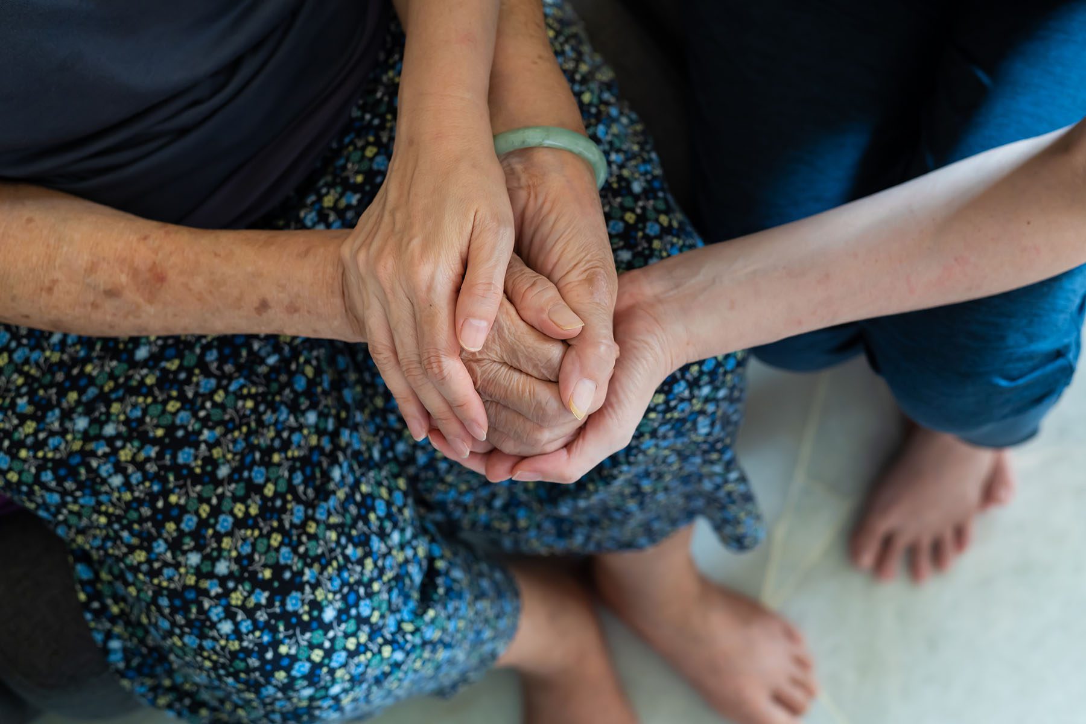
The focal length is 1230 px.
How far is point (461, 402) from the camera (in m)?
0.69
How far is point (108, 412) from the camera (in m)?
0.75
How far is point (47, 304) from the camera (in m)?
0.71
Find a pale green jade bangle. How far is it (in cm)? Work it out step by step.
Pixel: (554, 142)
Opposite edges: (499, 134), (606, 158)
Size in the image = √((606 - 499)² + (158 - 134)²) = 110 px
Physical size ≈ 6.5 cm
Distance = focal length × physical size / size in the image = 1230 × 6.5 / 110 = 72.7 cm
